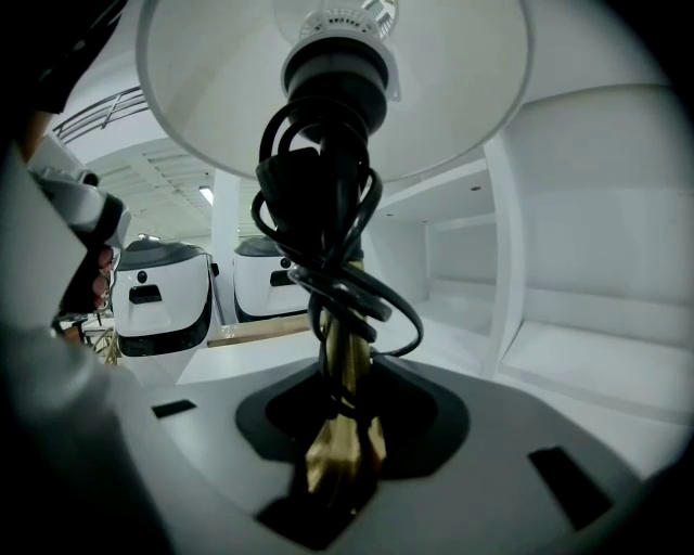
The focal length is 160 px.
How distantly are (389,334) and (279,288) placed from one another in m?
0.645

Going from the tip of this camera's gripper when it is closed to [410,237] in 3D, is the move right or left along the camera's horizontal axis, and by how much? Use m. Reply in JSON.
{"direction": "right", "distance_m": 0.170}

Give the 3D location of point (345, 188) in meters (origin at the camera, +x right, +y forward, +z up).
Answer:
(-0.002, 0.074, 0.042)

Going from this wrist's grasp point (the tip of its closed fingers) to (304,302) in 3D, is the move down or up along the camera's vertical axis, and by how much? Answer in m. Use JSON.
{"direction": "down", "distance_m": 0.094}

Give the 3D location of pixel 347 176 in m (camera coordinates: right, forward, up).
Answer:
(-0.001, 0.073, 0.049)

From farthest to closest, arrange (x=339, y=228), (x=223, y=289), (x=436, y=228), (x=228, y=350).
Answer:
(x=223, y=289), (x=436, y=228), (x=228, y=350), (x=339, y=228)

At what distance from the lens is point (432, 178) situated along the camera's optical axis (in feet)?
0.640

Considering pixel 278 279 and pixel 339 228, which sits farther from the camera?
pixel 278 279

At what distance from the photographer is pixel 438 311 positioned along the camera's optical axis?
0.358m

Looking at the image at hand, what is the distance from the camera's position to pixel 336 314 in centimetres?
7.9

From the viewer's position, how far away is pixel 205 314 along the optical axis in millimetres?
657

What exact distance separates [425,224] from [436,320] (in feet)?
0.909

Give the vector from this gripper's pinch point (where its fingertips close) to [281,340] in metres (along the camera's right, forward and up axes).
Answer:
(-0.125, 0.184, -0.074)

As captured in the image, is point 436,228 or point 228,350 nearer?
point 228,350

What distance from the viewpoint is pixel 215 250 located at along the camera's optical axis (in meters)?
1.219

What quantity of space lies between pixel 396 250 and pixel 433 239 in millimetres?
147

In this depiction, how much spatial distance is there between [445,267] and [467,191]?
10.49 inches

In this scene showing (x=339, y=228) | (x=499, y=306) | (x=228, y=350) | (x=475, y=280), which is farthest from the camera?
(x=475, y=280)

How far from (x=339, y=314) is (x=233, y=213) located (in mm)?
1721

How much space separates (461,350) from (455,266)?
0.268 meters

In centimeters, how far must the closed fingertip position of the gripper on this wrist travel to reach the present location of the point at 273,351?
20.5

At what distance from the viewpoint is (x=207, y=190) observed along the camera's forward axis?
81.38 inches

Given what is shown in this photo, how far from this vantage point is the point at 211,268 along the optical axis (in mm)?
902

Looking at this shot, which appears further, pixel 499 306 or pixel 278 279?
pixel 278 279

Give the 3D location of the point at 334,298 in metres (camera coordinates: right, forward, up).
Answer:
(-0.007, 0.077, -0.011)

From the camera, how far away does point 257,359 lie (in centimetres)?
22.7

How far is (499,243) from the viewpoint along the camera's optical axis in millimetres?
138
